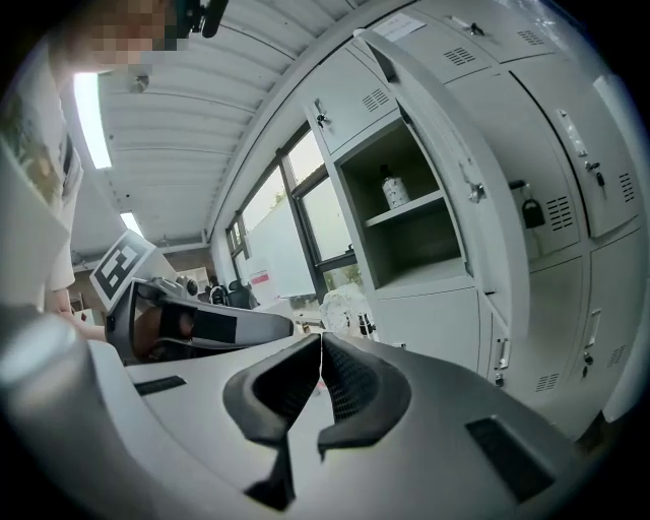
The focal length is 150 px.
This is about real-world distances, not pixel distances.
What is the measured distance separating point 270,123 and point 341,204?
5.361 feet

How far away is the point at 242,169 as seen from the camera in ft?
5.985

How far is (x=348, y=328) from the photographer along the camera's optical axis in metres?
1.219

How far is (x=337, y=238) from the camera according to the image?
1385mm

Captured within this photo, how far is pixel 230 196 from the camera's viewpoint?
228.5cm

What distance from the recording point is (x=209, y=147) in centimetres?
145.3

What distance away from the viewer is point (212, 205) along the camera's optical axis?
272.3cm

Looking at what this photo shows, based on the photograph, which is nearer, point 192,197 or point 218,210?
point 192,197

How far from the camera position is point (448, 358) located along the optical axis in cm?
30.0

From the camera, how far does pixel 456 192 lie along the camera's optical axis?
0.252 meters

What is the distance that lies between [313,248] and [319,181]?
0.672 meters

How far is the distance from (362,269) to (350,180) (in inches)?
11.89

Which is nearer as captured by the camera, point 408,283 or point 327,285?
point 408,283

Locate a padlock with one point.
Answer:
(531,211)

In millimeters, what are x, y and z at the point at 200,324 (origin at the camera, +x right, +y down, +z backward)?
(-90, 49, -91)

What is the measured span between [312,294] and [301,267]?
0.347 metres

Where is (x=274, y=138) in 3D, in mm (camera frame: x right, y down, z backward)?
(-545, -1377, -1469)
